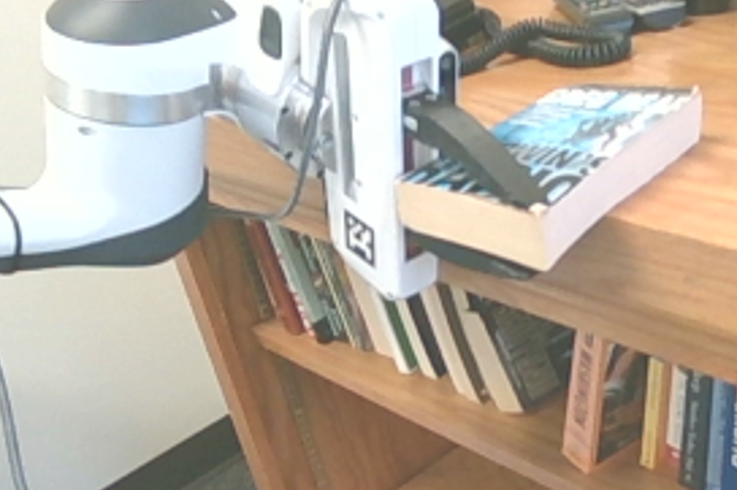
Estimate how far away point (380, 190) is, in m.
0.643
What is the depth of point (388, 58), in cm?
57.9
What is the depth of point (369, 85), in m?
0.600
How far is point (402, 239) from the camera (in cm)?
65.9
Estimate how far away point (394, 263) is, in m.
0.672
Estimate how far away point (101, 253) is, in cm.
66.9
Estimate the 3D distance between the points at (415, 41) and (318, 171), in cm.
13.5
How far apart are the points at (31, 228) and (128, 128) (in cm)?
8.2
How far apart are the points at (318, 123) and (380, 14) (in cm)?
9.9
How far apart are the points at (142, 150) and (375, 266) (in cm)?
15.6
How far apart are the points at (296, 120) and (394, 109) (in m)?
0.083
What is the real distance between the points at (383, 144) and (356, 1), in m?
0.082
